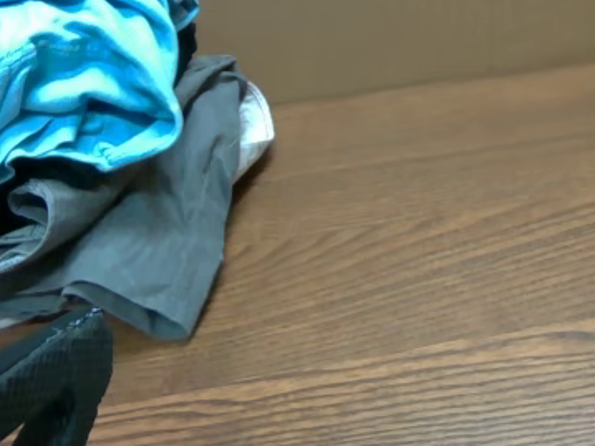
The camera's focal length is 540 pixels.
If a spotlight crossed the photo starting at the right edge, would it light the grey garment at (140, 264) after or before lighting the centre?
after
Is the cloth at (25, 70) closer to the image's right edge than to its left edge?
no
With pixel x increasing to the right, is the image centre's x minus the grey garment at (140, 264)'s x-coordinate positive or negative?
positive
Suppose a robot must pull the cloth at (25, 70), not push it, so it ends up further off-centre in the image. Which side of the cloth at (25, 70) should the gripper hold, left or right?
left
